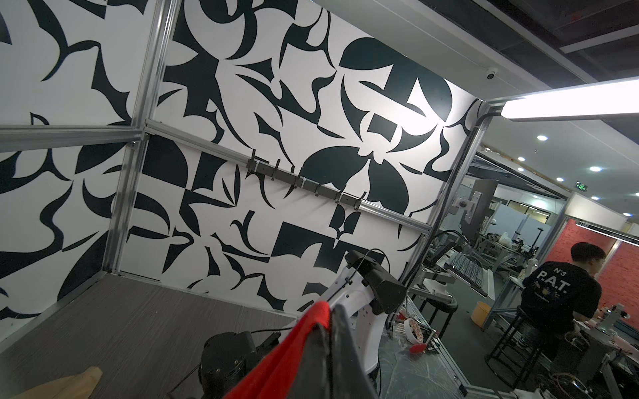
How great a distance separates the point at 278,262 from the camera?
82.9cm

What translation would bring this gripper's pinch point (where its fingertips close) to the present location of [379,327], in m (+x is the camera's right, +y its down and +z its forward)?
(0.112, 0.222, 0.382)

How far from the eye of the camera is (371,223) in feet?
2.794

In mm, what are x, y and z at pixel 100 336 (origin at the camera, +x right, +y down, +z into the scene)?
(-534, 320, 522)

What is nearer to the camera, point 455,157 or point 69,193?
point 69,193

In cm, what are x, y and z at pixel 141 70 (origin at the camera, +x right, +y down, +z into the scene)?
(-50.4, -30.2, 60.2)

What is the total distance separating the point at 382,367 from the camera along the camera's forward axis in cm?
75.8

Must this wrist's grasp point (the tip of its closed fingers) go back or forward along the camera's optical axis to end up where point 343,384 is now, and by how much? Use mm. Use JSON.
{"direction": "back", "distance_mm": 37}

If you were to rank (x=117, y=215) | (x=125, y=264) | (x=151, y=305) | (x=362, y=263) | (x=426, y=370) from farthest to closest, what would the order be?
(x=426, y=370)
(x=125, y=264)
(x=117, y=215)
(x=151, y=305)
(x=362, y=263)

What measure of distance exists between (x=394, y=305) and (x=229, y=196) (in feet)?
1.929

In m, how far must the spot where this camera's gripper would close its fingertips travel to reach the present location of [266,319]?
0.781

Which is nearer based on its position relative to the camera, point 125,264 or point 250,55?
point 250,55

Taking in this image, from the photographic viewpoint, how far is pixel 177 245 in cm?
75.6

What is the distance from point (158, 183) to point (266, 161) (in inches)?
13.45

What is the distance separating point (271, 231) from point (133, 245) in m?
0.447

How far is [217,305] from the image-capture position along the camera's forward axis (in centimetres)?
72.8

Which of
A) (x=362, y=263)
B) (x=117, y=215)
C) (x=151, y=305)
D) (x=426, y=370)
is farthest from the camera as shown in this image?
(x=426, y=370)

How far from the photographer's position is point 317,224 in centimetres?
81.8

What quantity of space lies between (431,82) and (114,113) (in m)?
0.930

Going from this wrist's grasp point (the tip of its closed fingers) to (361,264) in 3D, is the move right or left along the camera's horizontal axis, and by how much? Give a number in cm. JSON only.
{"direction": "right", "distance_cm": 6.8}

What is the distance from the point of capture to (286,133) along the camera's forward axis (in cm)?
72.8

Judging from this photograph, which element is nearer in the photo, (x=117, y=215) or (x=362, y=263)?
(x=362, y=263)

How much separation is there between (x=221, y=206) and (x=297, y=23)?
23.02 inches

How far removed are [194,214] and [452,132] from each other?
947 millimetres

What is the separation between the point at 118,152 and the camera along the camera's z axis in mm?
620

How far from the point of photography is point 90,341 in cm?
50.8

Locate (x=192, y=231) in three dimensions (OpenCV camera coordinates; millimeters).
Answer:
(-457, 129, 753)
